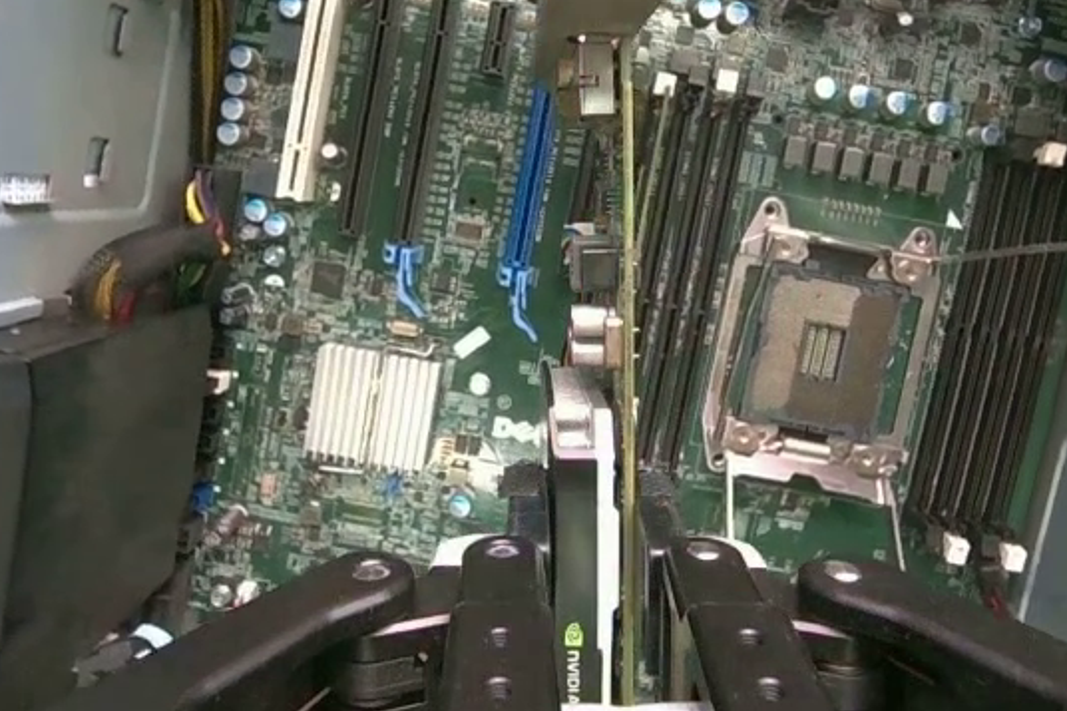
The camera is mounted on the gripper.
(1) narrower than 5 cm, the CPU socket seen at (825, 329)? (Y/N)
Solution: N
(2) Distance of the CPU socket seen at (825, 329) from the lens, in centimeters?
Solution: around 28.6 cm
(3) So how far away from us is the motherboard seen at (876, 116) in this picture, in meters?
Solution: around 0.281 m
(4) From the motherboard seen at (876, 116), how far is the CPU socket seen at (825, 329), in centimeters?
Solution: around 7.9 cm
